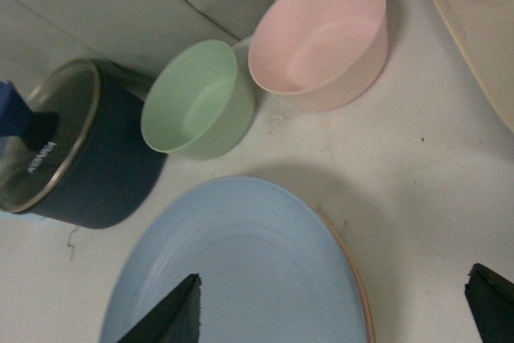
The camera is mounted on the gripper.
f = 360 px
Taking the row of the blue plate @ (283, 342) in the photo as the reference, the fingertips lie above it.
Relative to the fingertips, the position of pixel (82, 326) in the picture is lower.
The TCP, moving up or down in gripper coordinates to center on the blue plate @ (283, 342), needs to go 13.7 cm down.
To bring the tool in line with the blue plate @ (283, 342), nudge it left.
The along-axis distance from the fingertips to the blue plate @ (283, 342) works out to 8.4 cm.
